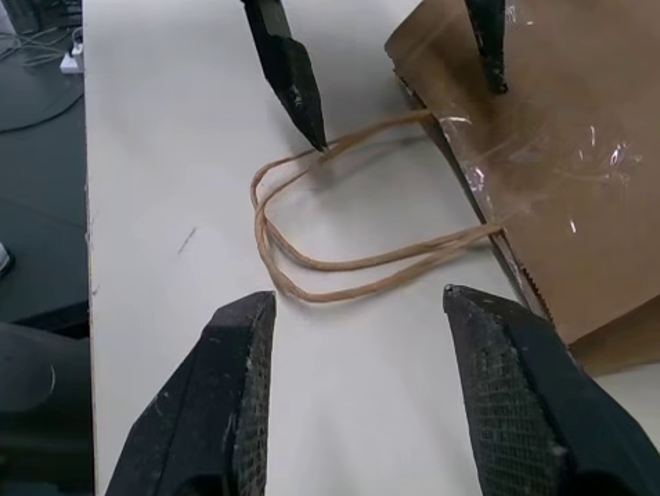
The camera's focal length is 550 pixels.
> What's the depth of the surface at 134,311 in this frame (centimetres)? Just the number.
20.9
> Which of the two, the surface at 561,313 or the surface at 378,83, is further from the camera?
surface at 378,83
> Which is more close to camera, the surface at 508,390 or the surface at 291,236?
surface at 508,390
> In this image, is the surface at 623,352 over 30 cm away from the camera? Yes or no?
no
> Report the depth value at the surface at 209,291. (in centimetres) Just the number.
21.2
